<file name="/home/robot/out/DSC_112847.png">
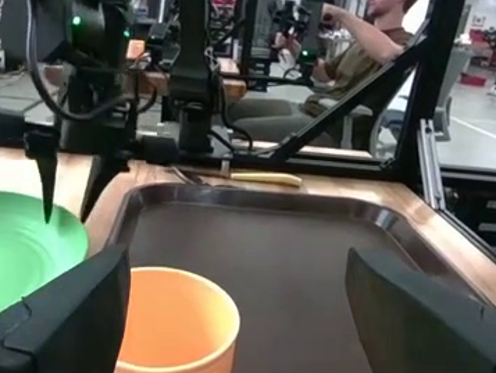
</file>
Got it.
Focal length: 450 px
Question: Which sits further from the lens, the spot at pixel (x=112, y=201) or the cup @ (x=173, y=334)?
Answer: The spot at pixel (x=112, y=201).

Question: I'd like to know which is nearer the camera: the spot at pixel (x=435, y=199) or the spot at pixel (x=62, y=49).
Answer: The spot at pixel (x=62, y=49).

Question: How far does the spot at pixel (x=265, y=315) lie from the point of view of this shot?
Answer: 40.2 centimeters.

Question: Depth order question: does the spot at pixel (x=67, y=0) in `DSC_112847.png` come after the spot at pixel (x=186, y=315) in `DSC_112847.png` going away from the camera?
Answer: Yes.

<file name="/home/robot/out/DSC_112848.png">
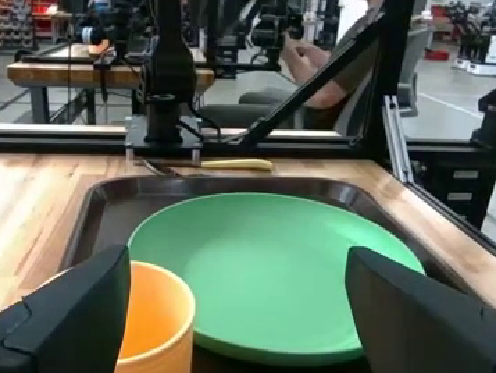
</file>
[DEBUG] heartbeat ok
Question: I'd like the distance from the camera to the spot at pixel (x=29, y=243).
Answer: 45.9 centimeters.

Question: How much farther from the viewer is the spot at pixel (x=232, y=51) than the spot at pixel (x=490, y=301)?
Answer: 188.5 centimeters.

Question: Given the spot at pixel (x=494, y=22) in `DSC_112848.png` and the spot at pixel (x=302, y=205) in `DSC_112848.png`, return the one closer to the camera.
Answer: The spot at pixel (x=302, y=205) in `DSC_112848.png`.

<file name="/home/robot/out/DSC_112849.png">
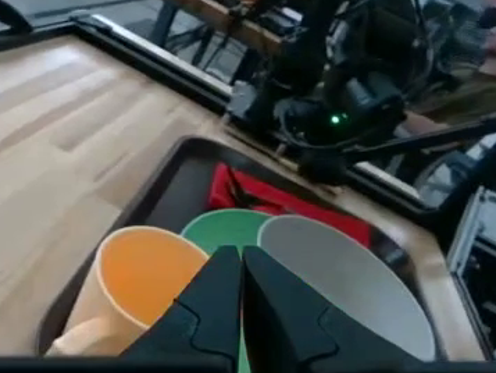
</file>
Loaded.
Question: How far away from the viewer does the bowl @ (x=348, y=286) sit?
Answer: 46.4 centimeters.

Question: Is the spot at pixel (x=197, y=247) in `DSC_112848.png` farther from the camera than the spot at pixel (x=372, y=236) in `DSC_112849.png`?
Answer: No.

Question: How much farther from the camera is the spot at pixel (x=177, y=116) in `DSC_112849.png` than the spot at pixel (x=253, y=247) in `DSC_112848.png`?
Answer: 22.0 centimeters.

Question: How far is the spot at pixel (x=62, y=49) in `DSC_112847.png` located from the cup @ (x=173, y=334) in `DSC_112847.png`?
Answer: 23.0 centimeters.

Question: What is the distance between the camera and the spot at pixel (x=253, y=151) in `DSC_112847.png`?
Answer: 79.1 centimeters.

